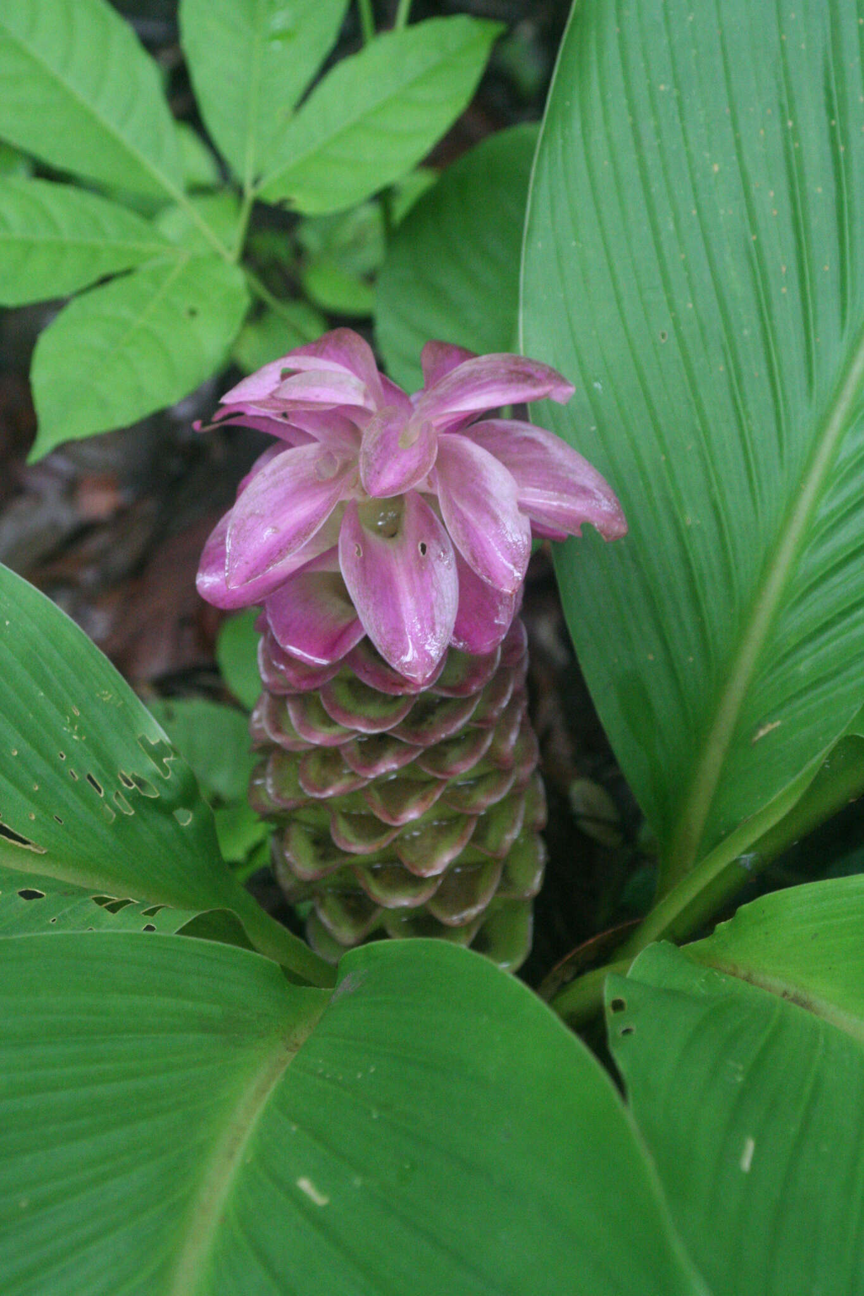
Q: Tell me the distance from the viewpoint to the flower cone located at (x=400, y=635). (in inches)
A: The flower cone located at (x=400, y=635) sits about 11.7 in away.
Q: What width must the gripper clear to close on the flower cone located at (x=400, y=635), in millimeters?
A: The flower cone located at (x=400, y=635): about 107 mm.
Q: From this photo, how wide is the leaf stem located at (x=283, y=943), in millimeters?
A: Maybe 10 mm.
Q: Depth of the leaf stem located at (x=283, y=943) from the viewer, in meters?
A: I'd say 0.360 m.
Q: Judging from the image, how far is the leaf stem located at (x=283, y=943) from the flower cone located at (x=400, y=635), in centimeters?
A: About 11.4 cm.
